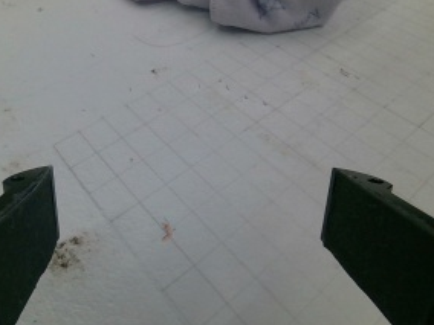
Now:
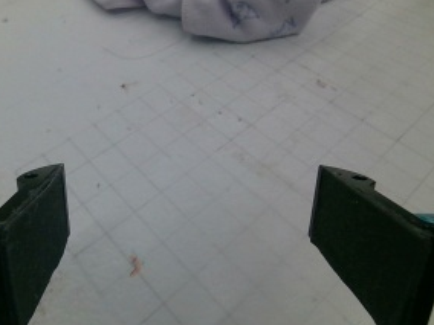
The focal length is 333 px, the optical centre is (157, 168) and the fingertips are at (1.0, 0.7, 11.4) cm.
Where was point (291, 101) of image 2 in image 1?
[314, 88]
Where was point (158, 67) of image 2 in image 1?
[186, 55]
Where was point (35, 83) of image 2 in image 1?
[70, 66]
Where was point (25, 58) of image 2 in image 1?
[60, 44]
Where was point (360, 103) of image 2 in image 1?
[382, 91]
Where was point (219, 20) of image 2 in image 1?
[246, 11]
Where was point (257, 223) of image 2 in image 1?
[282, 197]
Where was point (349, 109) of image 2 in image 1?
[371, 96]
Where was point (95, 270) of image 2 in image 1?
[130, 234]
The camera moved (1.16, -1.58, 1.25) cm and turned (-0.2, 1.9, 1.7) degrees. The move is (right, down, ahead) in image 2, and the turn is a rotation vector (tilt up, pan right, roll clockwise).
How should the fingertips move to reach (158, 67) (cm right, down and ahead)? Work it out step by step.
In image 1: (186, 55)
Lens distortion: small
With the camera's turn undone = (186, 55) rotated by (0.2, -1.9, -1.7) degrees = (172, 53)
Shift in x = 172 - 158 = 14 px
Pixels from centre = 172 - 157 = 15 px
Depth = (focal length * move right - pixels from centre * move ahead) / shift = (333 * 1.16 - 15 * 1.25) / 14 = (386.28 - 18.75) / 14 = 367.53 / 14 = 26.3 cm
Right of the camera = (x - centre x) * depth / focal length = (158 - 157) * 26.3 / 333 = 0.1 cm
Down from the camera = (y - centre y) * depth / focal length = (67 - 168) * 26.3 / 333 = -8.0 cm
Offset = (right, down, depth) - fingertips = (0.1, -8.0, 26.3) - (1.0, 0.7, 11.4) = (-0.9, -8.7, 14.9) cm
Would the fingertips close on that exact spot? no
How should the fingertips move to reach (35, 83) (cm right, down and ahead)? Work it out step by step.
In image 1: (70, 66)
Lens distortion: small
With the camera's turn undone = (70, 66) rotated by (0.2, -1.9, -1.7) degrees = (55, 67)
Shift in x = 55 - 35 = 20 px
Pixels from centre = 55 - 157 = -102 px
Depth = (focal length * move right - pixels from centre * move ahead) / shift = (333 * 1.16 - (-102) * 1.25) / 20 = (386.28 - (-127.5)) / 20 = 513.78 / 20 = 25.7 cm
Right of the camera = (x - centre x) * depth / focal length = (35 - 157) * 25.7 / 333 = -9.4 cm
Down from the camera = (y - centre y) * depth / focal length = (83 - 168) * 25.7 / 333 = -6.6 cm
Offset = (right, down, depth) - fingertips = (-9.4, -6.6, 25.7) - (1.0, 0.7, 11.4) = (-10.4, -7.3, 14.3) cm
Would the fingertips close on that exact spot? no
